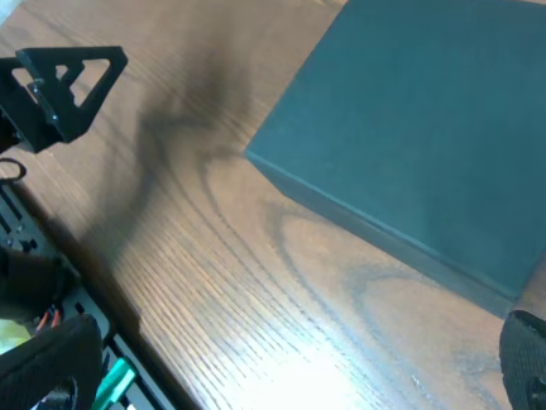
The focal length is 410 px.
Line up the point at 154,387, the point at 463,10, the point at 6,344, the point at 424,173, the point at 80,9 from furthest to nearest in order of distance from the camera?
the point at 80,9 > the point at 6,344 > the point at 154,387 > the point at 463,10 > the point at 424,173

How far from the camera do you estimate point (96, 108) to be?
320 mm

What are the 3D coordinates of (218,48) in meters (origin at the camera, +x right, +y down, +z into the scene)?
(-0.065, -0.186, 0.487)

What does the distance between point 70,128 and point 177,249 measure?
0.152 m

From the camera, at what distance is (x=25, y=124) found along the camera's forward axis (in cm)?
30.2

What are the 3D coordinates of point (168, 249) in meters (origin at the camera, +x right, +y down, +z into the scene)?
(-0.102, 0.044, 0.410)

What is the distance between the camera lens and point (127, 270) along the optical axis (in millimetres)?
424

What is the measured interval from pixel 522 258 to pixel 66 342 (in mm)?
209

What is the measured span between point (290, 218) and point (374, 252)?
0.270ft

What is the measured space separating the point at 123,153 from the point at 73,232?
104 mm

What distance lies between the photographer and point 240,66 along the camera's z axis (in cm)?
46.0

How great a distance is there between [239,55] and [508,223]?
35.2cm

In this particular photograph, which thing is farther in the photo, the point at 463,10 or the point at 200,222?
the point at 200,222

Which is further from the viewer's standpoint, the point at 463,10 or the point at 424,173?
the point at 463,10

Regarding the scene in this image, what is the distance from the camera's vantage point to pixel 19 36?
2.318ft

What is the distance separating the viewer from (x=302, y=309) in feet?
1.094

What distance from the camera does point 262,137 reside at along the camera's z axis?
12.05 inches

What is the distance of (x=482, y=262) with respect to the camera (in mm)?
214

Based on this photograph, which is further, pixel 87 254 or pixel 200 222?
pixel 87 254

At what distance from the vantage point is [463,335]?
0.913ft

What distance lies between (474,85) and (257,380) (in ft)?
0.877

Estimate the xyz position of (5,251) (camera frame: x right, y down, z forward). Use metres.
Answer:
(-0.233, 0.040, 0.370)

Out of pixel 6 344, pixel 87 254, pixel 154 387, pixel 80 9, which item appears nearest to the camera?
pixel 154 387
